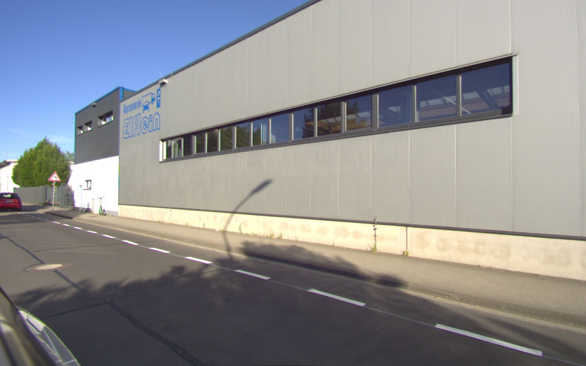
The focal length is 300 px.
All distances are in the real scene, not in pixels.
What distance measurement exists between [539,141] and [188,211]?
12460 millimetres

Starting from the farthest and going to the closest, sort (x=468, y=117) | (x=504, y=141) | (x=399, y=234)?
1. (x=399, y=234)
2. (x=468, y=117)
3. (x=504, y=141)

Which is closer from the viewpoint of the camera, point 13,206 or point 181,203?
point 181,203

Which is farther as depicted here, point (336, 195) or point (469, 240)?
point (336, 195)

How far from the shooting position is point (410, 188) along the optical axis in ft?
23.8

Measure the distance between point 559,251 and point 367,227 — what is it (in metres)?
3.77

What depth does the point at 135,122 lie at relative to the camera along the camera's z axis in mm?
18096

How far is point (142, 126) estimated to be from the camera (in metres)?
17.4

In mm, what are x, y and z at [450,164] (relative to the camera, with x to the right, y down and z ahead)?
(3551, -362, 6668)

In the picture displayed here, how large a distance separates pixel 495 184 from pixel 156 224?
14.9 metres

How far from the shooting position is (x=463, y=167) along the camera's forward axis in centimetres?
654

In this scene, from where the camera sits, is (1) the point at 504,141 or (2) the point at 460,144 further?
(2) the point at 460,144

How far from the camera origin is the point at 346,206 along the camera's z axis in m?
8.37

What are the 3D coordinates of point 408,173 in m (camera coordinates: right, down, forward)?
(2.88, -0.21, 7.30)

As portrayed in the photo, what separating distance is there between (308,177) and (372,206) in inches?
87.8

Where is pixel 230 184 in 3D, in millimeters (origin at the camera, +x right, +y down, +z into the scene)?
(-2252, 82, 11820)

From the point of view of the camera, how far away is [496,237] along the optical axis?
610cm

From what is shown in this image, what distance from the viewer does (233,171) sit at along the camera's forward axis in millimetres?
11701

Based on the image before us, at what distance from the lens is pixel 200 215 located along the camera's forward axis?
43.3 ft

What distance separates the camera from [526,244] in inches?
227

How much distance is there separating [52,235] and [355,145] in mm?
11924

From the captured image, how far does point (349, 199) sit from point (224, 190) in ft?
18.5

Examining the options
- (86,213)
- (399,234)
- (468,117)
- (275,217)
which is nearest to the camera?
(468,117)
